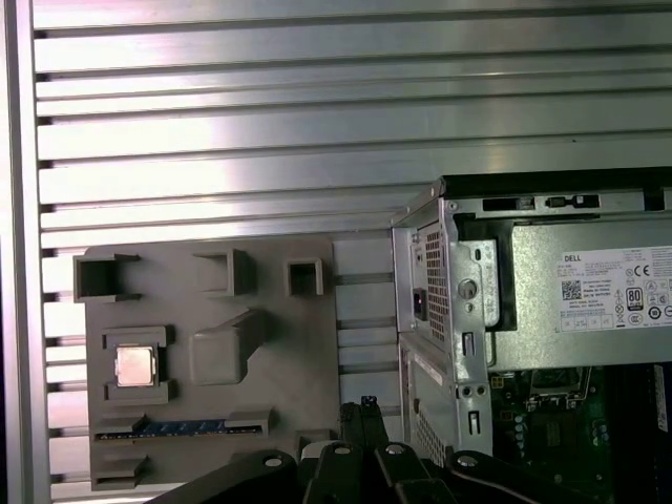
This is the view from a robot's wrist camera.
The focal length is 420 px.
I want to know how far the point at <526, 74> is from the camera.
[a] 0.19 m [b] 0.39 m
[b]
What distance is there between the point at <425, 386> and the point at <302, 332>?
[a] 0.06 m [b] 0.27 m [c] 0.13 m [d] 0.54 m
[c]
Measure how far the point at <526, 74> and the point at <406, 389> are from each other.
[a] 0.09 m [b] 0.56 m [c] 0.31 m [d] 0.17 m
[c]
Where along the depth axis is the point at <352, 126>, counting from the camera?
[a] 0.72 m [b] 0.38 m [c] 1.36 m [d] 2.57 m
[b]
If I'm looking through this camera, how far away is the point at <351, 25>?
[a] 0.66 m [b] 0.38 m
[b]
How far away does the point at <335, 349> sit from the point where this was shot?
[a] 0.23 m [b] 0.09 m [c] 0.37 m [d] 0.14 m
[c]
Depth of the point at <302, 332> from the viewer?
[a] 0.37 m [b] 0.25 m
[a]
What's the camera depth reading for the point at <406, 389>?
[a] 0.16 m [b] 0.07 m [c] 0.34 m [d] 0.74 m
[c]
